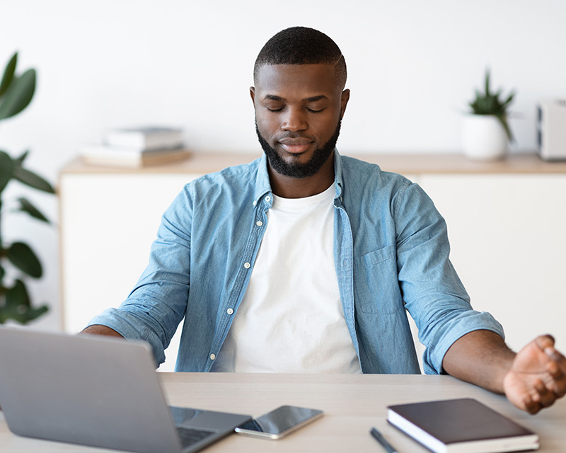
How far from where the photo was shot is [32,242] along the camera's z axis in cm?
298

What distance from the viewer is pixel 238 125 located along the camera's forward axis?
2.93 m

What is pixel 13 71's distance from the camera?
8.48 ft

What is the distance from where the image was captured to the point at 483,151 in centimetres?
271

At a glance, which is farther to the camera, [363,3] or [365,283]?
[363,3]

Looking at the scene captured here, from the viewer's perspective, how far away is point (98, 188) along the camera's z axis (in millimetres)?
2602

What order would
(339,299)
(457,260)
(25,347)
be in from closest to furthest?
(25,347)
(339,299)
(457,260)

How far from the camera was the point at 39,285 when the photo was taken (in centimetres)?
303

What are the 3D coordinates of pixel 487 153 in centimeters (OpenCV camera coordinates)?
(77, -27, 271)

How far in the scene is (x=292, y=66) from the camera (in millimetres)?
1471

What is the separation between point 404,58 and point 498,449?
2141 mm

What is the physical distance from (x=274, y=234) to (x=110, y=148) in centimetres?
130

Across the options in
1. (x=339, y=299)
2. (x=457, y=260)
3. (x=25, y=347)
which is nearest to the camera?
(x=25, y=347)

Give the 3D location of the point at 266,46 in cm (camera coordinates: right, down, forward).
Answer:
(-4, -38, 152)

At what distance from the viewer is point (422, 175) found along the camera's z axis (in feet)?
8.39

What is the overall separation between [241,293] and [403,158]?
143 cm

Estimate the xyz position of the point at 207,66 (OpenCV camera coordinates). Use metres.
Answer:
(-0.30, -0.64, 2.88)

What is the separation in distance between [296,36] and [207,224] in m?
0.44

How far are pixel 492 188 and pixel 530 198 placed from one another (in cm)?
14

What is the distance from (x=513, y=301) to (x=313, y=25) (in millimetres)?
1299

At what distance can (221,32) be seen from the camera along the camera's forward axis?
2.86 meters

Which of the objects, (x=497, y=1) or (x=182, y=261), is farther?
(x=497, y=1)

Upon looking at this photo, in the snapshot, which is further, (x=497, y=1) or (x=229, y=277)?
(x=497, y=1)
